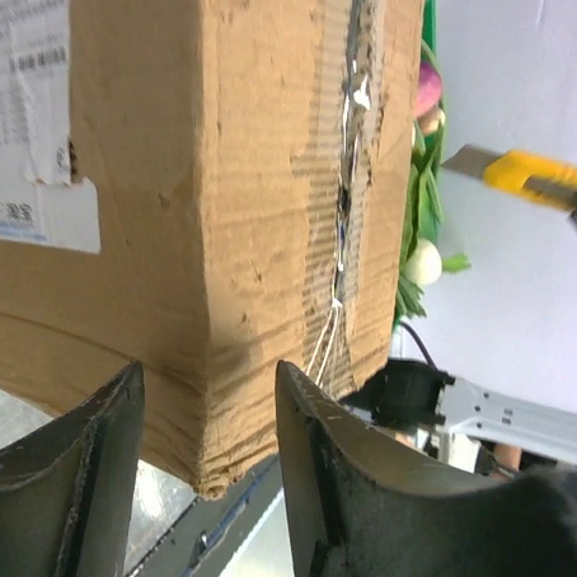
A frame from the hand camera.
Would tapping the yellow handle from the left move it closer to the middle of the image? -> no
If a grasp were aimed at the exact centre of this view, on which side of the gripper would the box at pixel <146, 216> be, right or left? -> left
